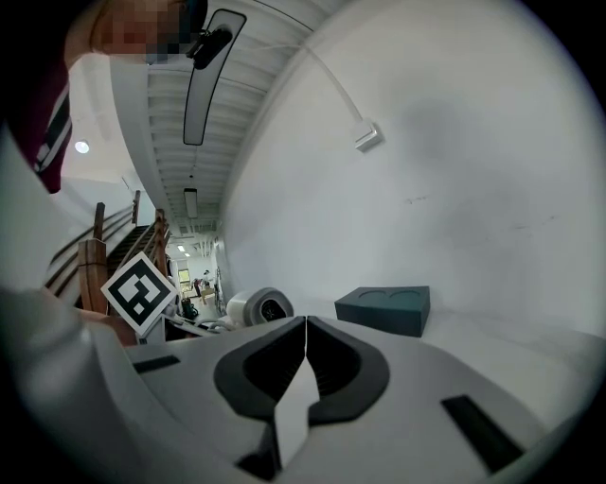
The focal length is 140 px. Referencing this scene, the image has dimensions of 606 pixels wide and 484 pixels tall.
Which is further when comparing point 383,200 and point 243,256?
point 243,256

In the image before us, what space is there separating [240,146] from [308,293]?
204.1 cm

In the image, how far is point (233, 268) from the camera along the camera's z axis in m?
2.19

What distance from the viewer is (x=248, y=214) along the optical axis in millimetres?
1395

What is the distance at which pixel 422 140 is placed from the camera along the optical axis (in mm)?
284

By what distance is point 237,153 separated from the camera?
1750 mm

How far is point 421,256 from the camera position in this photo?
0.33 metres

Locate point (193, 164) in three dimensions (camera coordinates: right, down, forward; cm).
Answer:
(-168.7, -120.3, 168.6)

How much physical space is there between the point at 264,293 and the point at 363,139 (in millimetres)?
526

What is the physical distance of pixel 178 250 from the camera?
4301mm

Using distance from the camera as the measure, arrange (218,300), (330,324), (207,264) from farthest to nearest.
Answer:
(207,264) > (218,300) > (330,324)

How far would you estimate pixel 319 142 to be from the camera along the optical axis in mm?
587

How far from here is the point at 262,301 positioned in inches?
6.74

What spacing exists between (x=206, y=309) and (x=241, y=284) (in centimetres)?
330.0

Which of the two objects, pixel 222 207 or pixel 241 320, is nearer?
pixel 241 320

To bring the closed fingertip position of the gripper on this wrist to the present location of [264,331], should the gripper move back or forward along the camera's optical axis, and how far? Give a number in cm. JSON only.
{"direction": "back", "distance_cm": 2.6}

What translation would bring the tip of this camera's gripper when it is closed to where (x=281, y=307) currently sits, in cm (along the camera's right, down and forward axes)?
(-2.5, 3.8, 8.2)

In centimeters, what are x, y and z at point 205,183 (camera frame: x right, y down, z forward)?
(-182.8, -109.7, 222.9)

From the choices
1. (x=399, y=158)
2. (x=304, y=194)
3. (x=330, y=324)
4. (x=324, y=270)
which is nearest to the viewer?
(x=330, y=324)

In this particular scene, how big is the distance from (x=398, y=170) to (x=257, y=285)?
4.634ft

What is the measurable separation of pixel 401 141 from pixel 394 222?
25.7cm

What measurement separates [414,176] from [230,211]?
231.5 cm

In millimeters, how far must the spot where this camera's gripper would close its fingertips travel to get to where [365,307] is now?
294

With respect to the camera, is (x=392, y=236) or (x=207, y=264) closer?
(x=392, y=236)

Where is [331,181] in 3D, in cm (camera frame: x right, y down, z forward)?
(11.2, -25.7, 55.9)

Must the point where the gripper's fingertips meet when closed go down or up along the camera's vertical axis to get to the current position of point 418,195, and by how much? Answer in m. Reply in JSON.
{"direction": "up", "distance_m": 0.186}

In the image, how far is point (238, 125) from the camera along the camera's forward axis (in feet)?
4.43
